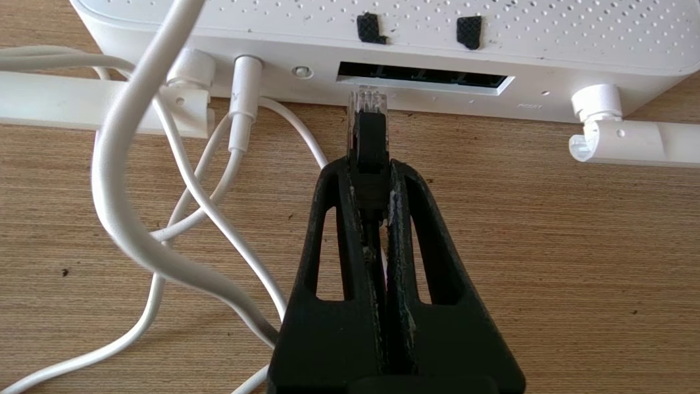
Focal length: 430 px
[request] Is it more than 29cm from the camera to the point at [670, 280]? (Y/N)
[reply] N
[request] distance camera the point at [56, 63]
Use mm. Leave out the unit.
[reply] 139
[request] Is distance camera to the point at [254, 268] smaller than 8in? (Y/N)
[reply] Y
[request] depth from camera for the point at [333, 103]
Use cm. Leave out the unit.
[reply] 15.7
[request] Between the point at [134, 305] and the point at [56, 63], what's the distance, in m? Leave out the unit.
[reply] 0.088
